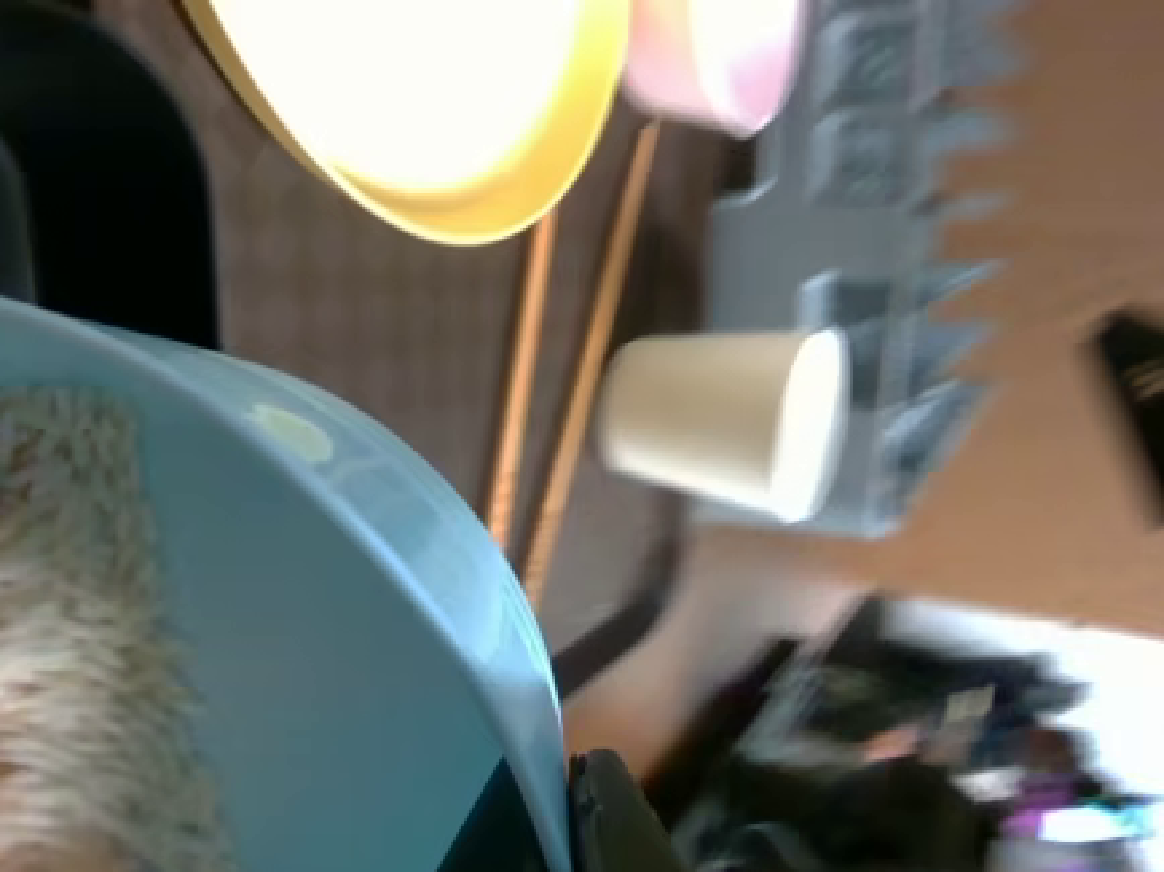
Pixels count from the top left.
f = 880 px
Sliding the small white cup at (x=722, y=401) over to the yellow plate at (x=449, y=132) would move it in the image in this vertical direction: up.
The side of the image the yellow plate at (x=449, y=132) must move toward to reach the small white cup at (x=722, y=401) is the right.
